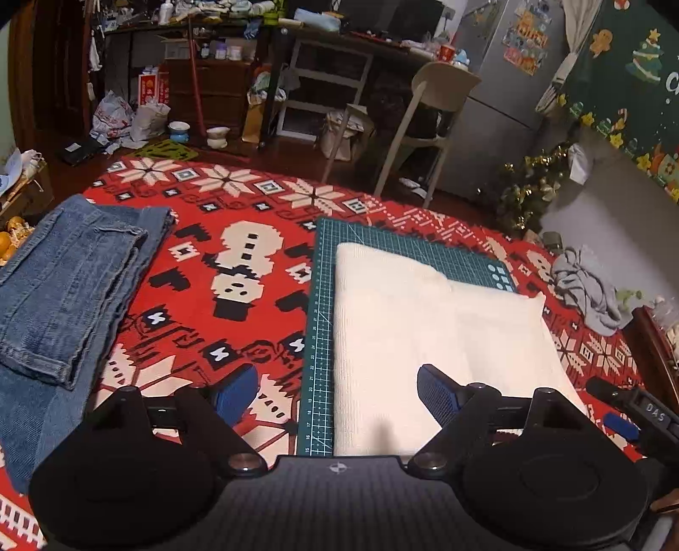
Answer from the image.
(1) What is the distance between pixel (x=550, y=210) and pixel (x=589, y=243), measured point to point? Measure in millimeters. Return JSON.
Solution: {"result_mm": 340}
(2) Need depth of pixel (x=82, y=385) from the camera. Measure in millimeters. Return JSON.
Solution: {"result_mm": 167}
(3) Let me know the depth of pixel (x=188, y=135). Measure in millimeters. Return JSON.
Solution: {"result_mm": 1457}
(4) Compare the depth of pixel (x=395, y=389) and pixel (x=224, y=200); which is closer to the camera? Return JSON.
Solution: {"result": "pixel (x=395, y=389)"}
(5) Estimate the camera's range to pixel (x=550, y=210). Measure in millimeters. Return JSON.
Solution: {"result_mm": 1384}
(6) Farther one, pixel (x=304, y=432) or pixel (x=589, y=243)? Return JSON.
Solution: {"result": "pixel (x=589, y=243)"}
